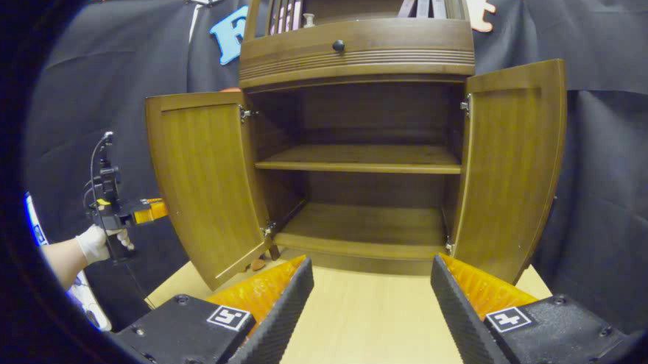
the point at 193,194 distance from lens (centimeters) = 46
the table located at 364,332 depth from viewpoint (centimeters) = 45
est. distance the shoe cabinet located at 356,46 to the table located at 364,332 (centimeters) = 73
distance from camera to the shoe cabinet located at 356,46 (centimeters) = 42
